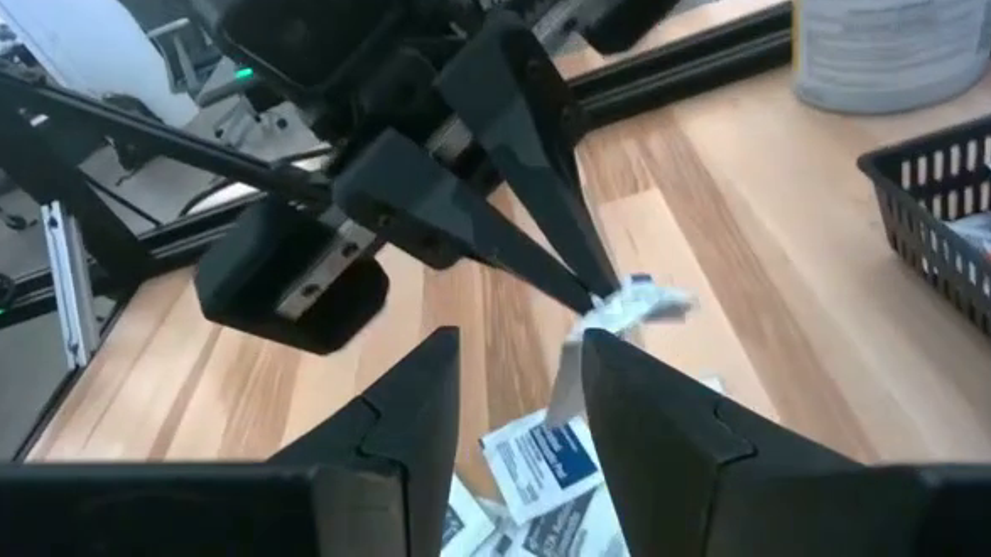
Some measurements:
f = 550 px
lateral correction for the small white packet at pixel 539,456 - right
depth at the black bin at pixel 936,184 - 257 mm
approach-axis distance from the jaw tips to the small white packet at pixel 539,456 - 113 mm
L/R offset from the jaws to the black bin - 209 mm to the right
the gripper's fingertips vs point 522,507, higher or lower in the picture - higher
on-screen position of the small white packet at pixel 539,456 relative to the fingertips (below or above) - below
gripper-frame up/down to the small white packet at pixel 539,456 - 124 mm down
